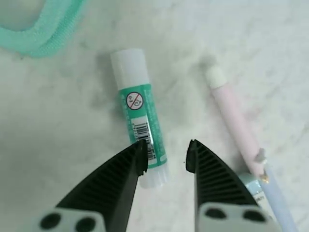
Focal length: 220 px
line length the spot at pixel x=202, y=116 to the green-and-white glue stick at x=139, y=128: 4.8 cm
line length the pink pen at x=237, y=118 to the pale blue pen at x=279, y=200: 6.5 cm
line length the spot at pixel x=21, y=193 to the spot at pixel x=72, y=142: 5.0 cm
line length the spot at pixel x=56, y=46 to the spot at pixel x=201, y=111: 10.9 cm
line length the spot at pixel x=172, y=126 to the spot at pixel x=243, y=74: 6.3 cm
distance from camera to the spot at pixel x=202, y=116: 15.7 cm
